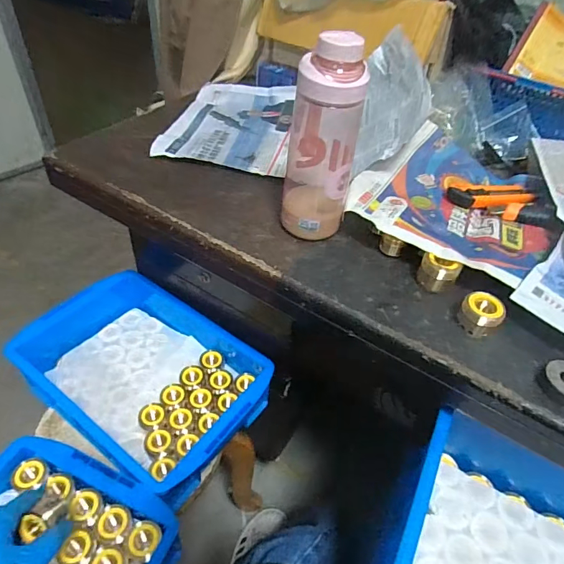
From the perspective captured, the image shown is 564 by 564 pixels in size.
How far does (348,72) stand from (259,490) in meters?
0.910

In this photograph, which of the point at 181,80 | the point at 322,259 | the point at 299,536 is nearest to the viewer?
the point at 322,259

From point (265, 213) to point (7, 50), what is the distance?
175.4 centimetres

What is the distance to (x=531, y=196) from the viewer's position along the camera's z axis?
0.568 metres

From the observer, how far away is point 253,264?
1.569 feet

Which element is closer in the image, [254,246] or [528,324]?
[528,324]

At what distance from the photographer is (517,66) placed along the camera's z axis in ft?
2.228

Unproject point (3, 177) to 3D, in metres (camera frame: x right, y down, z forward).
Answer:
(-1.219, -0.459, 1.840)

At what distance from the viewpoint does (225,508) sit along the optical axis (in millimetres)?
963

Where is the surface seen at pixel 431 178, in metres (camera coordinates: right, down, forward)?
(0.204, -0.142, 0.575)

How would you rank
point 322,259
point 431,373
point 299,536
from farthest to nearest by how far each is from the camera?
point 299,536 > point 322,259 > point 431,373

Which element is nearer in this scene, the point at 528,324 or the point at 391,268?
the point at 528,324

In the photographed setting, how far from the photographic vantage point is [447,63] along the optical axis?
720 millimetres

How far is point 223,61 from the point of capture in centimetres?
84.3

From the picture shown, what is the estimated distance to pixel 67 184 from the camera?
59.5 centimetres

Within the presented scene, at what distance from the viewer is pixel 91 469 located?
1.710 ft

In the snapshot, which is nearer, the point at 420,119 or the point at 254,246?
the point at 254,246

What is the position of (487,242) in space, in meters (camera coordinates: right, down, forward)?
(0.238, -0.046, 0.487)

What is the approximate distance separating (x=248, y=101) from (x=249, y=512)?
882 mm

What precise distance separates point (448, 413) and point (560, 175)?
0.360m

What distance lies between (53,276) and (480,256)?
55.11 inches

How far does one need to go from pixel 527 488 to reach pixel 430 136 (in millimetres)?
476

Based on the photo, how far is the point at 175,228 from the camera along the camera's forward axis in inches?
20.33
